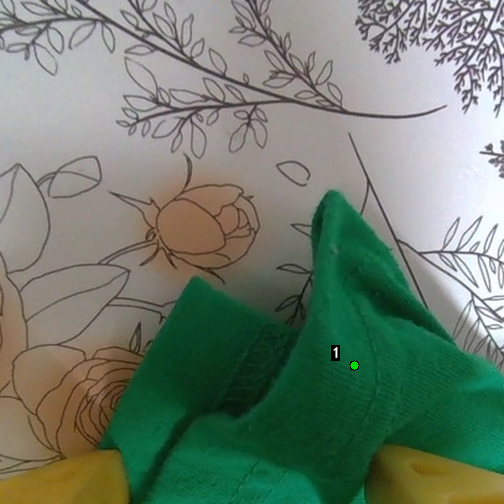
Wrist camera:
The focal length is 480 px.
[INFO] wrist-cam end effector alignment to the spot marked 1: Right: 0.019 m, then up: 0.024 m
